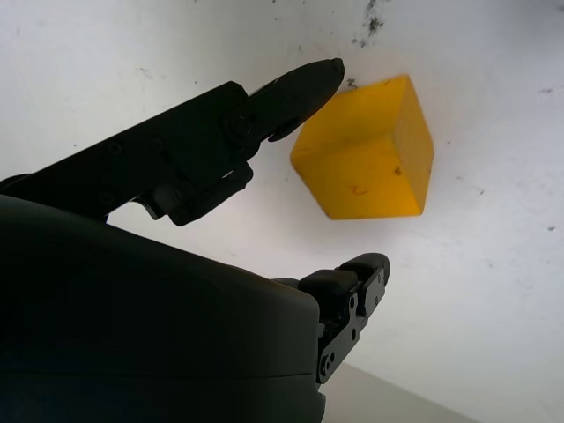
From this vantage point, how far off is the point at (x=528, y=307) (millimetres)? ~276mm
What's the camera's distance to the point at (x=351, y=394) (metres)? ~0.690m
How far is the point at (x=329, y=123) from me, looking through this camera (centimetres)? ~15.7cm
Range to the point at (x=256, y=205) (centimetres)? ~29.3cm
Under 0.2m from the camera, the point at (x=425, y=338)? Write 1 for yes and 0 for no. 0
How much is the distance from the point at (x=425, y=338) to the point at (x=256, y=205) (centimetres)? ~26.7cm
